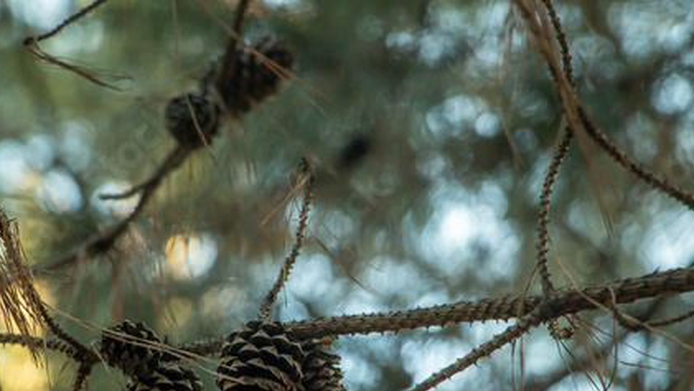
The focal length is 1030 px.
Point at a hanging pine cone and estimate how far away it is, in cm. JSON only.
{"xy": [257, 378], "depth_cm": 58.6}
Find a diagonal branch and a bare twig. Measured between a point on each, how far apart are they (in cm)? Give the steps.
Diagonal branch: at (300, 236), depth ≈ 66.1 cm
Bare twig: at (544, 210), depth ≈ 55.2 cm
Difference in the image plane ≈ 13.3 cm
Depth difference = 66.1 − 55.2 = 10.9 cm
Straight-line distance = √(difference in the image plane² + depth difference²) = √(13.3² + 10.9²) = 17.2 cm
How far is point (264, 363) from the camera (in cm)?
59.0
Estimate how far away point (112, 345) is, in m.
0.599
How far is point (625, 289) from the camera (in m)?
0.528
